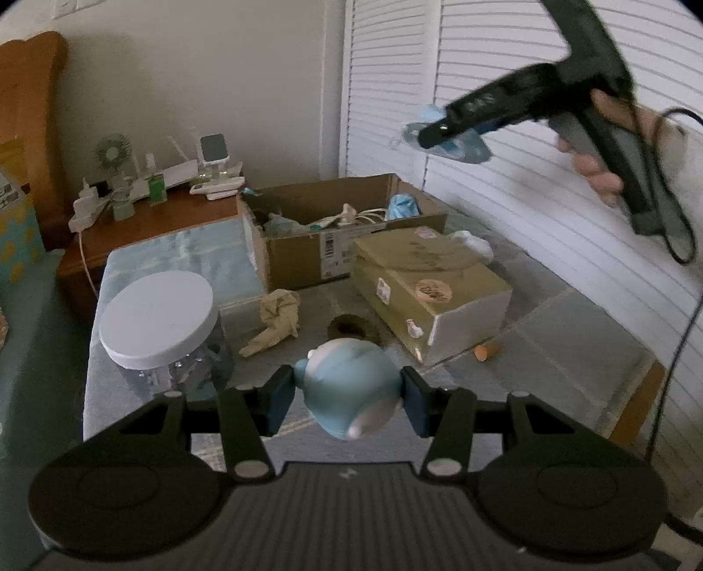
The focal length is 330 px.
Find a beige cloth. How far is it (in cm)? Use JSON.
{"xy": [279, 306], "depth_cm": 28.0}
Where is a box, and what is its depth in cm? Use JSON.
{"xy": [425, 284], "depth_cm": 25.8}
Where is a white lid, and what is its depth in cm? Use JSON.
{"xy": [164, 314], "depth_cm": 20.7}
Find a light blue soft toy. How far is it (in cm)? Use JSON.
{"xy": [350, 383], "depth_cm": 11.9}
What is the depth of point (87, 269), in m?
0.489
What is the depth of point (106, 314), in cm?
20.1
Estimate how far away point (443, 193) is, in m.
0.595
